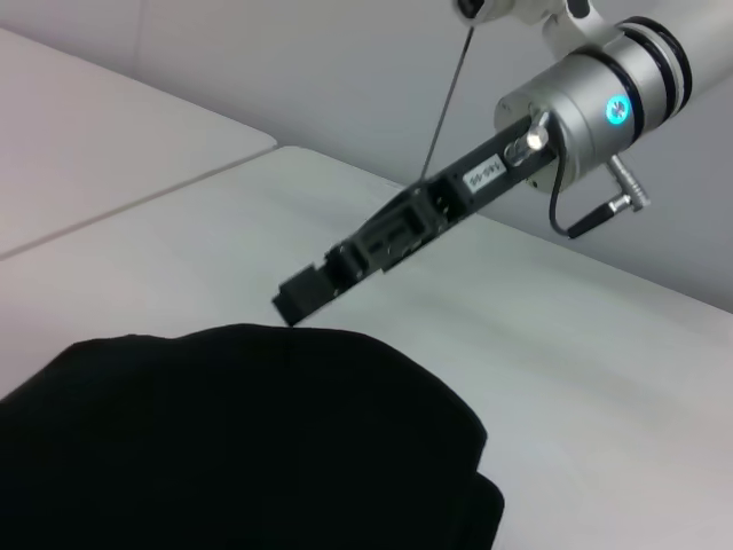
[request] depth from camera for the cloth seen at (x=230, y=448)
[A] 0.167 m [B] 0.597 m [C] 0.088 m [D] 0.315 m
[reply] [D]
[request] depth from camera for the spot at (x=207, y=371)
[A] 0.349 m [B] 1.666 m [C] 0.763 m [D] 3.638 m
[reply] [A]
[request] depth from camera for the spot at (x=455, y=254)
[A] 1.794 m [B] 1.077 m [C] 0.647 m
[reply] [C]
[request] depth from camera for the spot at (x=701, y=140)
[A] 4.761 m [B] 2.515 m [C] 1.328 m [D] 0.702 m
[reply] [D]
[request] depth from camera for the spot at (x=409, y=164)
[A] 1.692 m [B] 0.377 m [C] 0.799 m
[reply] [C]
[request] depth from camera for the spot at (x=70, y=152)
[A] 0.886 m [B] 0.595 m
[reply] [B]
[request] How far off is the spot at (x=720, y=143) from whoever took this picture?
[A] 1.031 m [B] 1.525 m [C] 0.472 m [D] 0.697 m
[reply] [D]
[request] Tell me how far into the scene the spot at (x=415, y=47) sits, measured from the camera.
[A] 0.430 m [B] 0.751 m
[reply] [B]
